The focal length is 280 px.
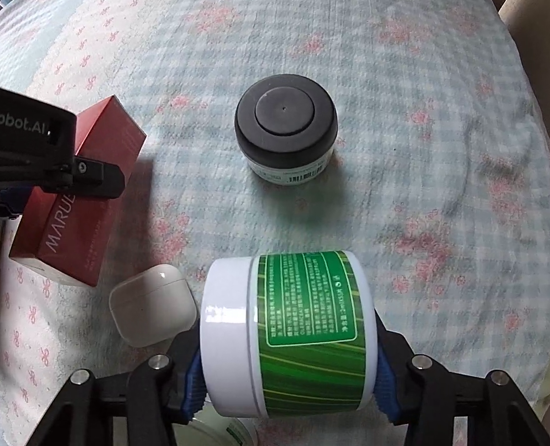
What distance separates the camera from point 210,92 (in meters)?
0.20

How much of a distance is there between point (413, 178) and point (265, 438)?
0.21 metres

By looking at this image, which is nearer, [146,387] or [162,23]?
[146,387]

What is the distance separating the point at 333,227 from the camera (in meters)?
0.17

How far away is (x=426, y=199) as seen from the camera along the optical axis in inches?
6.61

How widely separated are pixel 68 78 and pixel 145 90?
0.464 ft

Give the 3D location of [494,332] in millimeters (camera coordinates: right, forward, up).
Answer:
(160, 146, -80)

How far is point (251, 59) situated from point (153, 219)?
0.476 feet

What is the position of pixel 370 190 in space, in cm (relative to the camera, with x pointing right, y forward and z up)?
(6.1, 17.3, 2.1)

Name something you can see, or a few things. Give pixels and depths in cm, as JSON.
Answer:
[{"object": "red box", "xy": [77, 198], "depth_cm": 12.6}, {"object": "white earbud case", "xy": [150, 303], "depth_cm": 16.8}, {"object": "green label", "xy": [301, 335], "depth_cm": 8.3}, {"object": "black-lidded white jar", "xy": [286, 130], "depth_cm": 13.4}]

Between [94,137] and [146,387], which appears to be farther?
[94,137]

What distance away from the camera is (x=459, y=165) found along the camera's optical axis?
0.549 feet

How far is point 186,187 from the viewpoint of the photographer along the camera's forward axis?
0.615 feet

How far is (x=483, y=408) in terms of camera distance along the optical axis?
5.1 cm

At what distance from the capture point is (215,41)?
203mm

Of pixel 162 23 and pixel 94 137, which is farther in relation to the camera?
pixel 162 23

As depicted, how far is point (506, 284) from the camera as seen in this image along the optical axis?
0.15m

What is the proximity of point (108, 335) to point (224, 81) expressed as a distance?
222 mm
